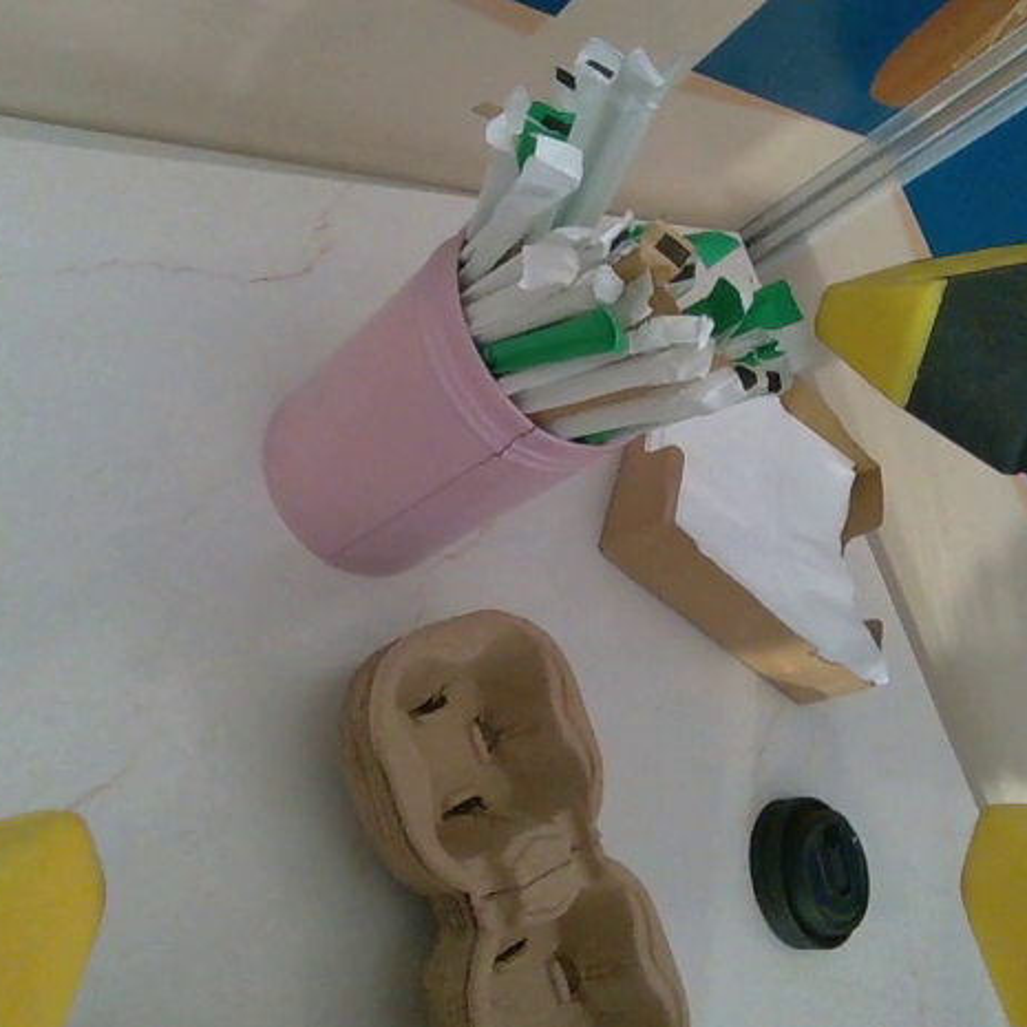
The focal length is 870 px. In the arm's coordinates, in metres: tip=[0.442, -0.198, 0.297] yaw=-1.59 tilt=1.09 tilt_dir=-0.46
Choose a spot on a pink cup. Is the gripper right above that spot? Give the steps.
Pink cup: pixel (394, 442)
Going straight down, the gripper lands at: (9, 938)
Error right in the picture ~ 0.076 m
Error up in the picture ~ 0.173 m
Picture right, in the arm's axes = (cos(yaw), sin(yaw)) = (cos(-1.59), sin(-1.59)) = (-0.019, -1.000)
Picture up, in the arm's axes = (-sin(yaw), cos(yaw)) = (1.000, -0.019)
Move = error right * picture right + error up * picture up = 0.076 * (-0.019, -1.000) + 0.173 * (1.000, -0.019) = (0.172, -0.079) m
Goal = tip + move = (0.442, -0.198) + (0.172, -0.079) = (0.614, -0.277) m
Length of the move = sqrt(0.172**2 + (-0.079)**2) = 0.189 m
Lined up (within 0.02 m)? 0.189 >= 0.02, so no
